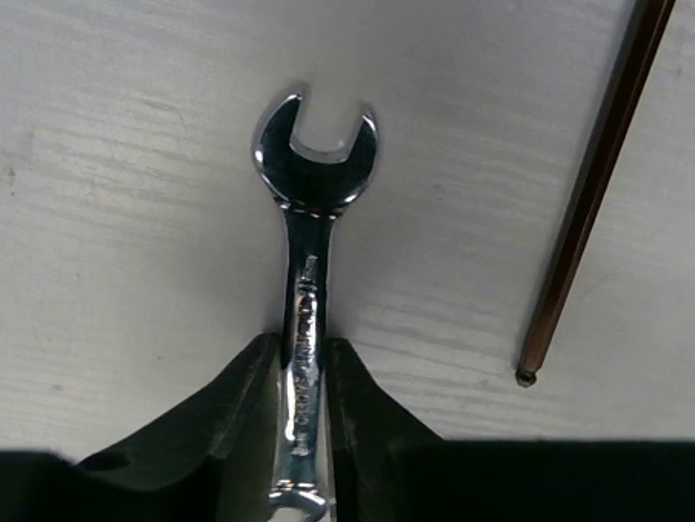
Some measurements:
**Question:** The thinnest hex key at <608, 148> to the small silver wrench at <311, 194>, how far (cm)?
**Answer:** 6 centimetres.

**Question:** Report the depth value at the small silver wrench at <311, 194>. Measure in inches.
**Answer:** 5 inches.

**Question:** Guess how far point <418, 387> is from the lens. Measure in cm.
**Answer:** 16 centimetres.

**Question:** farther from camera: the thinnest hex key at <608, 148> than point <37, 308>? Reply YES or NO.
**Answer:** NO.

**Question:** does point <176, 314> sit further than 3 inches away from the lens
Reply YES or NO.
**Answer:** YES.

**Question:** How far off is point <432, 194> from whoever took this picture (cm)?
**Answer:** 13 centimetres.

